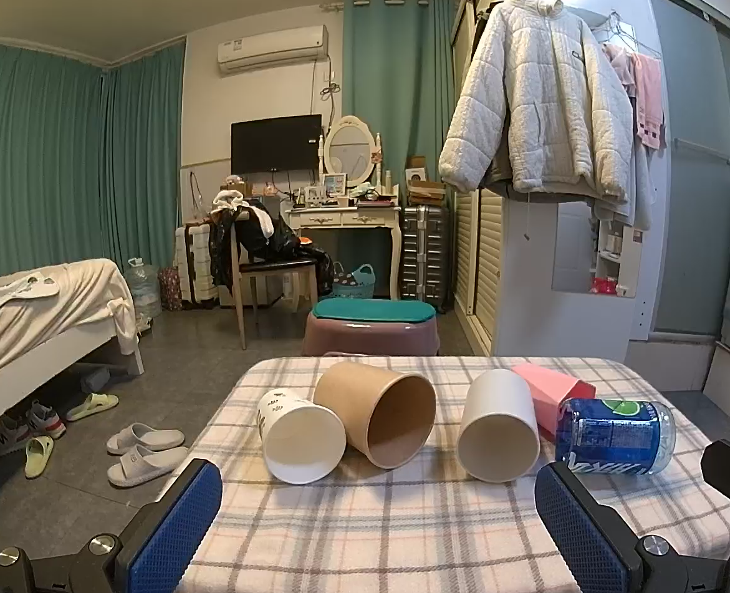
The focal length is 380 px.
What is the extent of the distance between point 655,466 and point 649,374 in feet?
5.021

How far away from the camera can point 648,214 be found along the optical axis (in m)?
1.130

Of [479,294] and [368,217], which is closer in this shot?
[479,294]

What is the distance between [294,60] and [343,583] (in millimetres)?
3271

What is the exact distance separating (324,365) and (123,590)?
490 mm

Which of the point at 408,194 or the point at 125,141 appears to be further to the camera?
the point at 125,141

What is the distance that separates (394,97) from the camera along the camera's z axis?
2625 millimetres

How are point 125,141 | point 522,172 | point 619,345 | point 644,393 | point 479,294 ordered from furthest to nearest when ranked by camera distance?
point 125,141 > point 479,294 > point 619,345 > point 522,172 > point 644,393

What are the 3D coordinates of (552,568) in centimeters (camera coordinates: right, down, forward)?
(12.9, 18.0, 18.9)

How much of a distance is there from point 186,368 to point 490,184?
1.588m

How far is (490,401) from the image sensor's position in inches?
11.89

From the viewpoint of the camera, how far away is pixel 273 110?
2749 mm

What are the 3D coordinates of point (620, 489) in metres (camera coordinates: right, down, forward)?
(0.231, 0.164, 0.255)

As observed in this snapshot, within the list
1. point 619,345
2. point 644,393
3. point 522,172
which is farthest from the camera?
point 619,345

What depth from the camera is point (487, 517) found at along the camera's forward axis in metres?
0.249

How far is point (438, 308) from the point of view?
8.470ft

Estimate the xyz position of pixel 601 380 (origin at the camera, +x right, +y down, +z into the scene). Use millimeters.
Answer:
(339, 109, 466)

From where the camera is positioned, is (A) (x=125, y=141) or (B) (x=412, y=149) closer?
(B) (x=412, y=149)

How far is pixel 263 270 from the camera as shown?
191.0 centimetres

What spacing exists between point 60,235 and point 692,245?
4267 millimetres

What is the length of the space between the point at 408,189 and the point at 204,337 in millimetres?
1595

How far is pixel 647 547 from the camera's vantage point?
0.052 meters

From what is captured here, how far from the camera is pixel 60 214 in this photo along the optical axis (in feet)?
8.229
